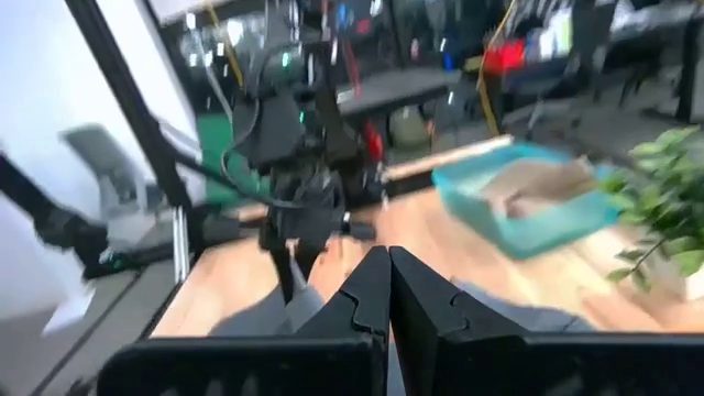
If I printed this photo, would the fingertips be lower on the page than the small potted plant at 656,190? Yes
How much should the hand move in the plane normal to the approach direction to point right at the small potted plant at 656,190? Right by 27.9 centimeters / down by 5.8 centimeters
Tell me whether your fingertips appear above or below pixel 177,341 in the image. Above
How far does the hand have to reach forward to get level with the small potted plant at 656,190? 23.1 centimeters
